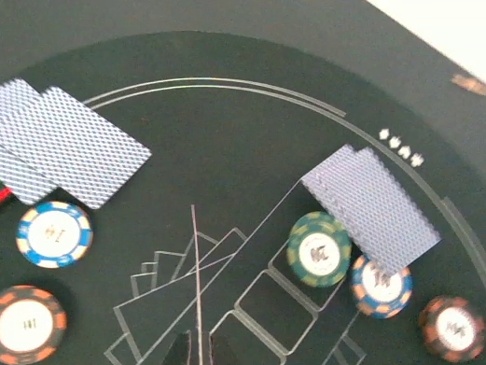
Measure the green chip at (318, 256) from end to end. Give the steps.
Physical size ≈ 4.8 cm
Endpoints: (318, 212), (318, 287)
Apparent size = 287 - 212 = 75 px
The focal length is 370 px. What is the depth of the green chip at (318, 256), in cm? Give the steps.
Depth = focal length * physical size / apparent size = 370 * 4.8 / 75 = 23.7 cm
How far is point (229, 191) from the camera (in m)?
0.25
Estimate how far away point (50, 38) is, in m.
0.27
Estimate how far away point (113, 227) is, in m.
0.23
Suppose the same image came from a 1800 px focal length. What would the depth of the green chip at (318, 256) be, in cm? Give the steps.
Depth = focal length * physical size / apparent size = 1800 * 4.8 / 75 = 115.2 cm
